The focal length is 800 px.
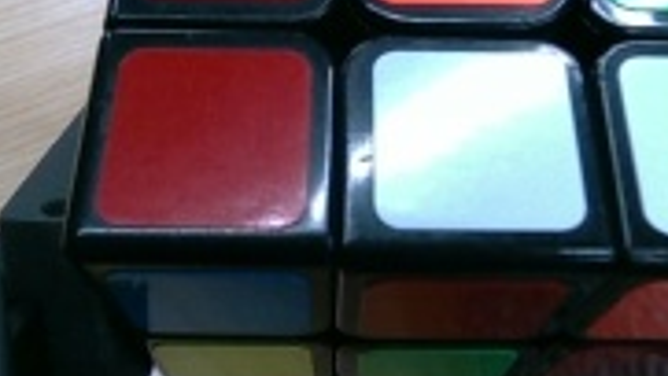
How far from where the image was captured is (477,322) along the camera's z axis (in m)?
0.071

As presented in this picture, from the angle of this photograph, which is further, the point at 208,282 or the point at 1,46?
the point at 1,46

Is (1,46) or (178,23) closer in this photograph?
(178,23)

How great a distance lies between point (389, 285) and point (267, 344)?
20mm

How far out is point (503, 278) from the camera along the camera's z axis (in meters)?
0.061

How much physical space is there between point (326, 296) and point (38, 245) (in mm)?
27

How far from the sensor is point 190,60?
0.220ft

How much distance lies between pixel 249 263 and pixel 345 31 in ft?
0.077

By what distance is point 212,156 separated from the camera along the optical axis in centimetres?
6.3

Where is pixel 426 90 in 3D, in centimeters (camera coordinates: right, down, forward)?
(0.8, -0.8, 6.6)

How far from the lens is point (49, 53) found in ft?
0.606

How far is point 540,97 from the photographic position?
66 mm

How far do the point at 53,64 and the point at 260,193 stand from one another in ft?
0.453

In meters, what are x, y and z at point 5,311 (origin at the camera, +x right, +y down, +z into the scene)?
(-0.028, 0.010, 0.069)

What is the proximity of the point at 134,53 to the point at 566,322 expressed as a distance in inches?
1.73

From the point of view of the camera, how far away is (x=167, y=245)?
61mm

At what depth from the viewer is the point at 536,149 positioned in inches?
2.50

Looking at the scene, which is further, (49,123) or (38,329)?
(49,123)

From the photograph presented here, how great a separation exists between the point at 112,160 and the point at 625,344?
1.95 inches

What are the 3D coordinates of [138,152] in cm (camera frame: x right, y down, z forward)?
(-1.6, -0.3, 6.4)

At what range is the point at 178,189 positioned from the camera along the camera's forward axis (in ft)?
0.204
